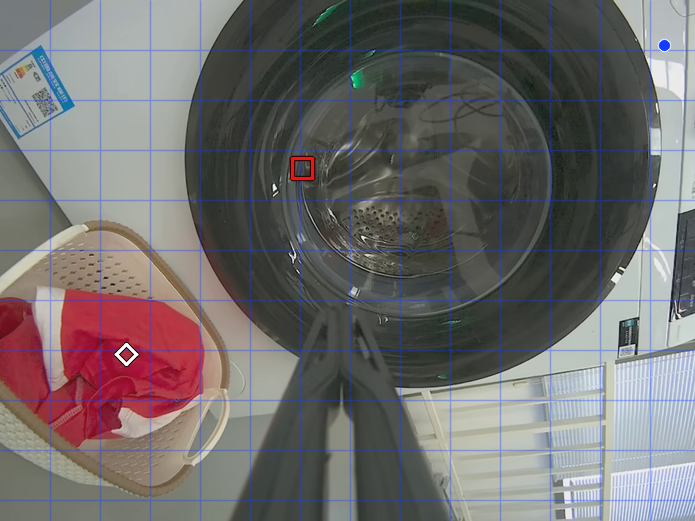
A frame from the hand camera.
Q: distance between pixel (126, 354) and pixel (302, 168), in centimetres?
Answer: 27.3 cm
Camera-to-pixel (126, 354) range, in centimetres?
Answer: 36.2 cm
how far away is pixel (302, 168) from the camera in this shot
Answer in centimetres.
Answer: 40.3 cm
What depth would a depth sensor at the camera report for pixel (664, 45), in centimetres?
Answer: 28.6 cm
